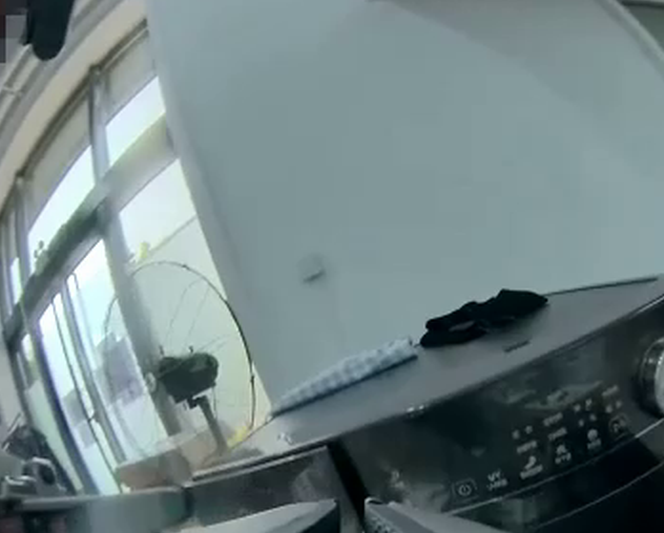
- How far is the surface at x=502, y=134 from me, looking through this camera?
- It's about 97.3 cm away.
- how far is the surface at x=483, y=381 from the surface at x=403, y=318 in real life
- That's roughly 79.1 cm.
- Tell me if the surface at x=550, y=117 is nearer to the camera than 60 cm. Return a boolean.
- False
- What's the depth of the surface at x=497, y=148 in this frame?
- The camera is 97.0 cm from the surface at x=497, y=148.
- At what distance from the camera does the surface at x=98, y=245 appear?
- Its depth is about 191.2 cm.
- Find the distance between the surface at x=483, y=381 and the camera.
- Looks like 18.0 cm.
